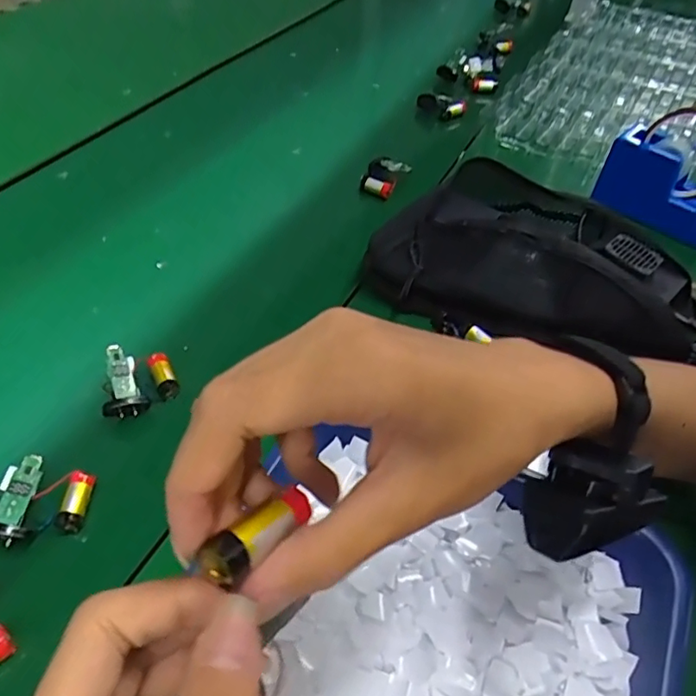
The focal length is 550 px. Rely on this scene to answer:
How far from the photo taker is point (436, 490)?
0.559 feet

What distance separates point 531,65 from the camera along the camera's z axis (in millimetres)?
827

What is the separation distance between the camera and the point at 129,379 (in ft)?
1.347

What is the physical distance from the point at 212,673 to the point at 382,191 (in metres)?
0.539

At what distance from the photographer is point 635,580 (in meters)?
0.325

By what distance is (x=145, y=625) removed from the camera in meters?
0.159

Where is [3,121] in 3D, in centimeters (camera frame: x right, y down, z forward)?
(-43.9, -28.9, 70.6)

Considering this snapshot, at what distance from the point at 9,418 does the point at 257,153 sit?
51.4 cm

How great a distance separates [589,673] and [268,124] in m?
0.716

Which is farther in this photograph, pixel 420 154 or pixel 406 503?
pixel 420 154

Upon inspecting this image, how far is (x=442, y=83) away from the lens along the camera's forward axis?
800 mm

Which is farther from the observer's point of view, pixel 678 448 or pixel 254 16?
pixel 254 16

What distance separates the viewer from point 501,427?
0.174 metres

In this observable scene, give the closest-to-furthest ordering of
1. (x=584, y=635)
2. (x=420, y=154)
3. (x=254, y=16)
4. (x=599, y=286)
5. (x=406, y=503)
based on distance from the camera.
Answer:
(x=406, y=503) → (x=584, y=635) → (x=599, y=286) → (x=420, y=154) → (x=254, y=16)

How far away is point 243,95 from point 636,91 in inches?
22.47

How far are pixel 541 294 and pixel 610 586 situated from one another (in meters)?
0.226

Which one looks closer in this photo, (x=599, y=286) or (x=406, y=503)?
(x=406, y=503)

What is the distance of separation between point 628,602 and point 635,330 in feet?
0.720

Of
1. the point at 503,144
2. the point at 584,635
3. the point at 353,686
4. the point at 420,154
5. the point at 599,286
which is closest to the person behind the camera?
the point at 353,686

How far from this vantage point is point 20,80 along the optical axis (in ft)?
2.302

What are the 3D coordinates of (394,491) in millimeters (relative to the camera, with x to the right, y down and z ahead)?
(14, 44, 169)

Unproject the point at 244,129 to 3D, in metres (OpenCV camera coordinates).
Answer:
(-0.145, -0.305, 0.776)

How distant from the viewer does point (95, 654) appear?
0.148 metres
